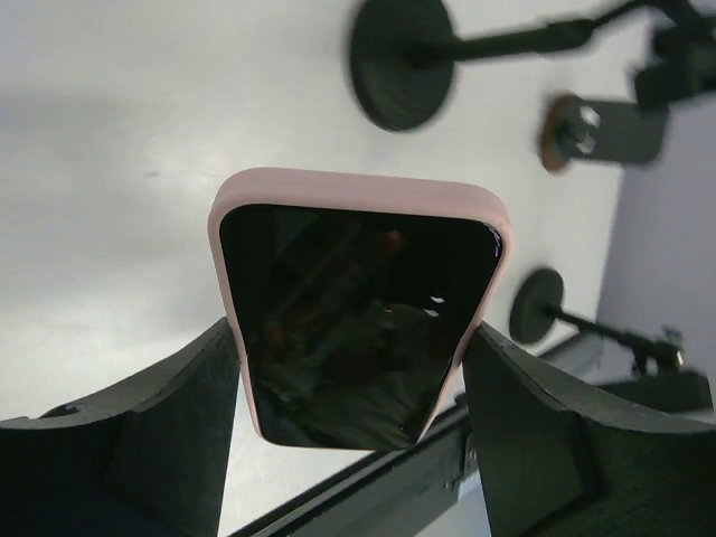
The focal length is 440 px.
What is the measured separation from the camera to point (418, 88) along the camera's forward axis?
35.5 centimetres

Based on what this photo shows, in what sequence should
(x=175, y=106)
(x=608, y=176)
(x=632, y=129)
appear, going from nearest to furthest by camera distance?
(x=175, y=106), (x=632, y=129), (x=608, y=176)

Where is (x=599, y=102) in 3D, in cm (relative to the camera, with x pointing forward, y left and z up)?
(46.8, -25.7, 18.7)

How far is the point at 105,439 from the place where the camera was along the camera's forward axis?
2.53 inches

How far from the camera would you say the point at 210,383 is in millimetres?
107

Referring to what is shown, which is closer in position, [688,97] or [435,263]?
[435,263]

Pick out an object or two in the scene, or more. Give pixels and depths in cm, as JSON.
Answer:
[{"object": "phone", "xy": [358, 280], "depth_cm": 11.7}]

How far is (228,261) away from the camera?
0.363 ft

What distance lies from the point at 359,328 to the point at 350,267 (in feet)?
0.08

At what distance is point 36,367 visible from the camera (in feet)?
0.81

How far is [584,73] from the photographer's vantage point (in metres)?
0.53

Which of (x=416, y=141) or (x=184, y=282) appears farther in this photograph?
(x=416, y=141)

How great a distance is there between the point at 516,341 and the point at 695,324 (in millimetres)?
333

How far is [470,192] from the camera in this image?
0.10 metres

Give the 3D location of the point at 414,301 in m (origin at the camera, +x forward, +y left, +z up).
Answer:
(0.123, -0.015, -0.007)

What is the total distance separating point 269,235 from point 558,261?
1.970 ft

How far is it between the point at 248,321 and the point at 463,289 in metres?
0.06

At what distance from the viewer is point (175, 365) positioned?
10.0 centimetres
